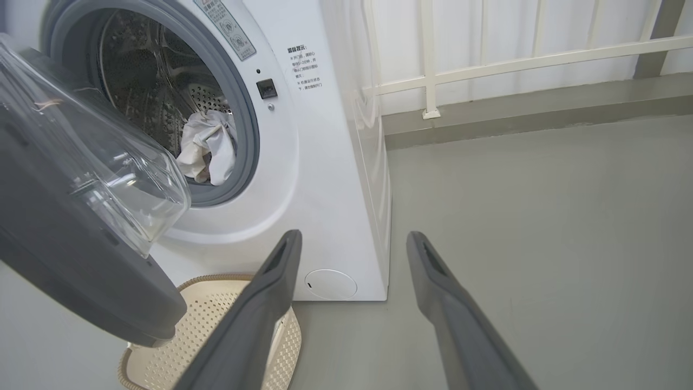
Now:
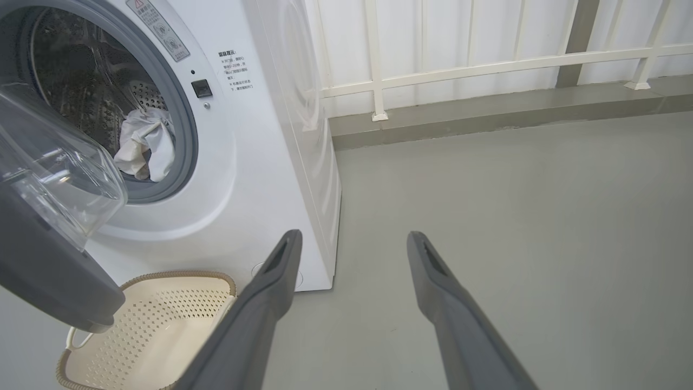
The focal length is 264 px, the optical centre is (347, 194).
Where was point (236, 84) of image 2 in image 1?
[305, 83]
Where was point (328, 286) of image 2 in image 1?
[383, 297]
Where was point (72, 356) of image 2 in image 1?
[133, 356]
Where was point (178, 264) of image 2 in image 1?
[235, 267]
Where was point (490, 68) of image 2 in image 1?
[558, 58]
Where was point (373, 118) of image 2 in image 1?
[424, 115]
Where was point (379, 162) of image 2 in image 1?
[431, 162]
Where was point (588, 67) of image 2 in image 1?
[674, 54]
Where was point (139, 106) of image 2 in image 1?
[197, 109]
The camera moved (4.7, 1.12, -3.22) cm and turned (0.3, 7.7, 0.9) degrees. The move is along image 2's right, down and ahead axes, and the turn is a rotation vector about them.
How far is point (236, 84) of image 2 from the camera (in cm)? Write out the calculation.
In image 1: (305, 83)
Lens distortion: small
Without the rotation = (305, 83) rotated by (-0.3, -7.7, -0.9) degrees = (266, 82)
Parallax in x = 266 - 236 = 30 px
Pixels from centre = 266 - 347 = -81 px
Depth = (focal length · move right - pixels from centre · move ahead) / parallax = (264 · 4.7 - (-81) · (-3.22)) / 30 = (1240.8 - 260.82) / 30 = 979.98 / 30 = 32.7 cm
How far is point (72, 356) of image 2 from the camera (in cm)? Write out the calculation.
In image 1: (133, 356)
Lens distortion: too large to triangulate
Depth by eye ≈ 41.0 cm
